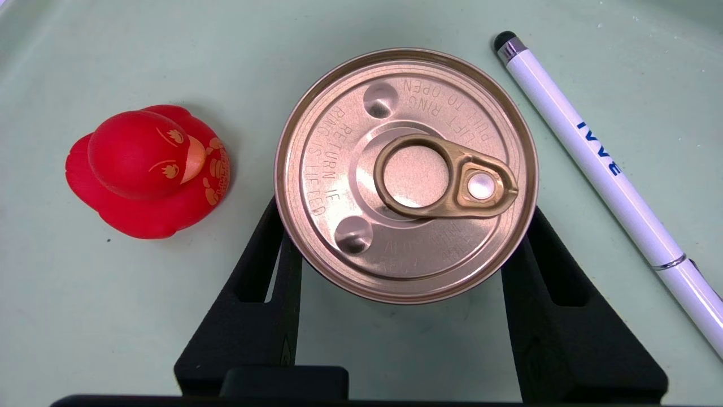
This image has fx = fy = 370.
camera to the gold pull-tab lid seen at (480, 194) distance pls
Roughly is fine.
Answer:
9 centimeters or so.
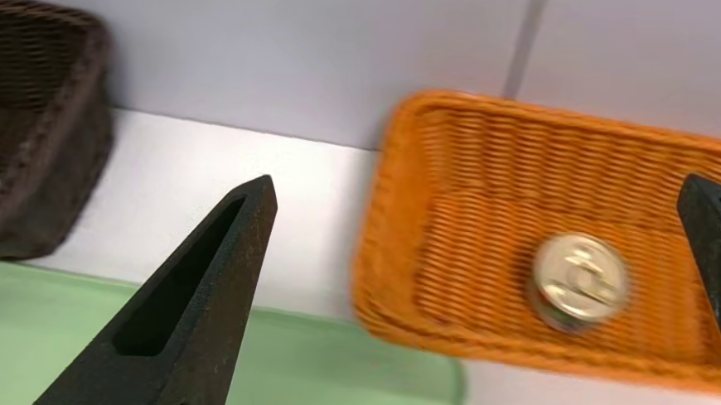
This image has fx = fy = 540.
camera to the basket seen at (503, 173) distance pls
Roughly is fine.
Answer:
45 centimeters or so.
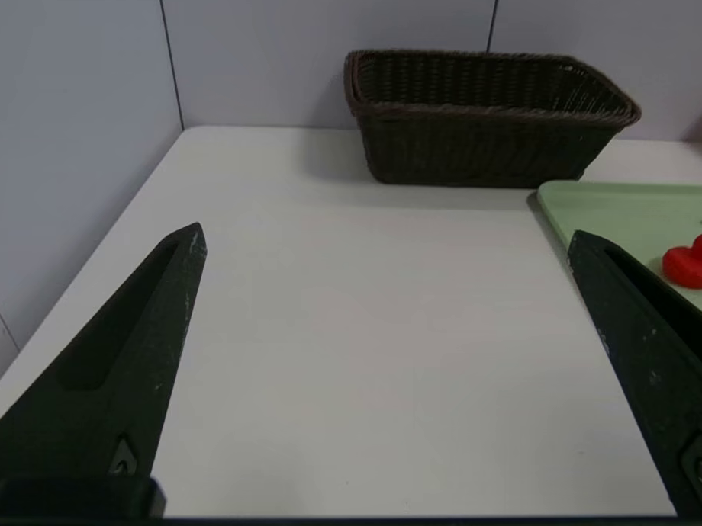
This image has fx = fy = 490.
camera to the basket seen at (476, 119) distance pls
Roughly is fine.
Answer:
46 centimeters or so.
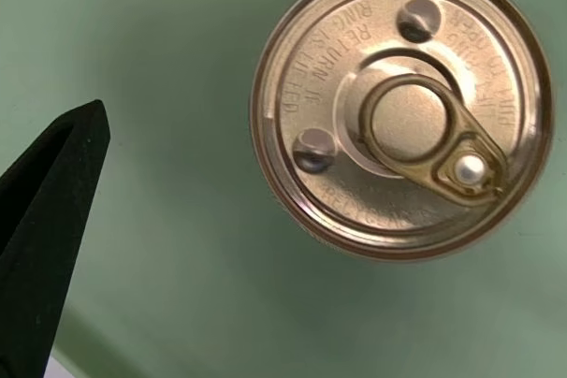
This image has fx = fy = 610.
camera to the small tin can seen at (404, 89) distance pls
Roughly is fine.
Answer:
13 centimeters or so.
